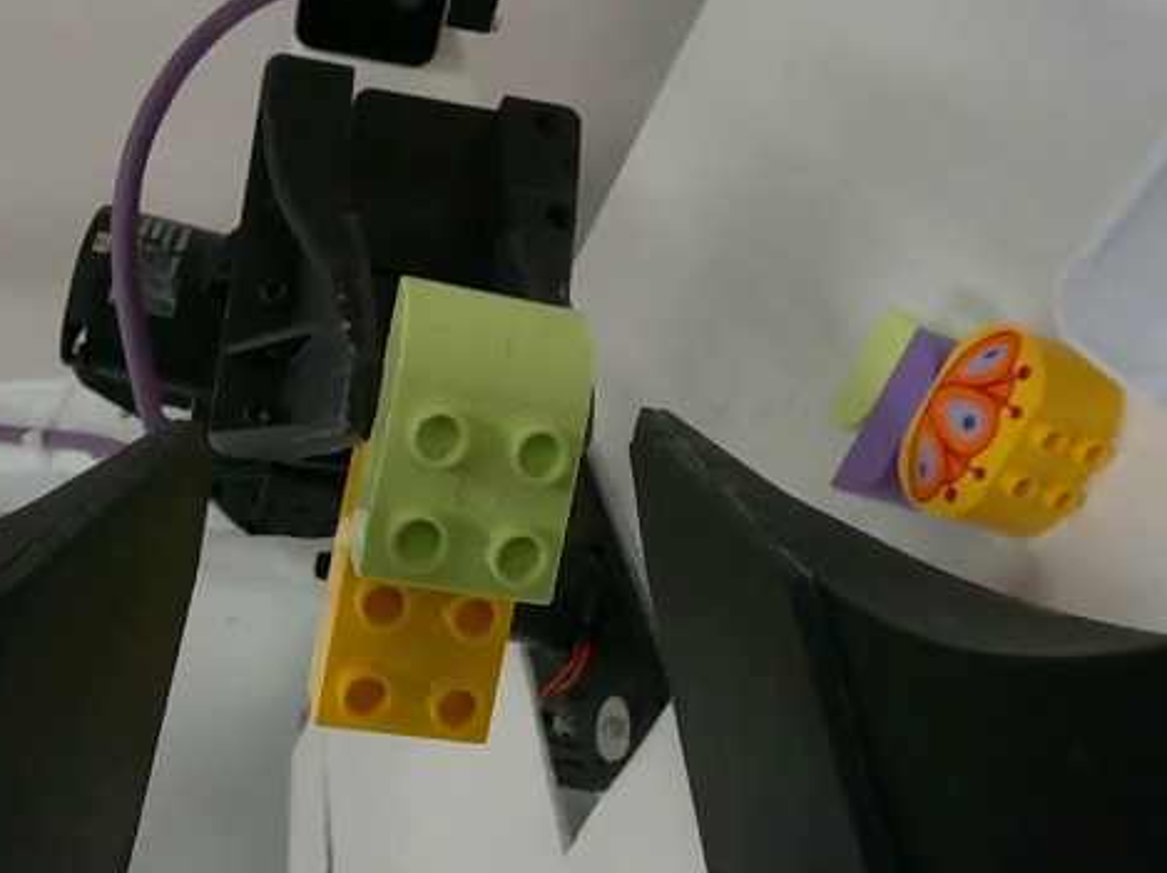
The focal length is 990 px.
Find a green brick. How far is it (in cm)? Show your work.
Pixel: (476, 446)
Edges: (449, 588), (503, 297)
Size in the image = √((503 − 449)² + (588 − 297)²) = 296 px
Real size ≈ 4.6 cm
Distance = focal length × real size / size in the image = 990 × 4.6 / 296 = 15.4 cm
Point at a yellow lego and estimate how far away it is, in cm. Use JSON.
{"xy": [1011, 434], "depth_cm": 27.8}
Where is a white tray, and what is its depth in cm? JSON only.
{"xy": [1155, 292], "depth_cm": 26.6}
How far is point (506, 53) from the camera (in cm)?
70.3
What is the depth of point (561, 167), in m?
0.252
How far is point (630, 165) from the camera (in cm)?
66.6
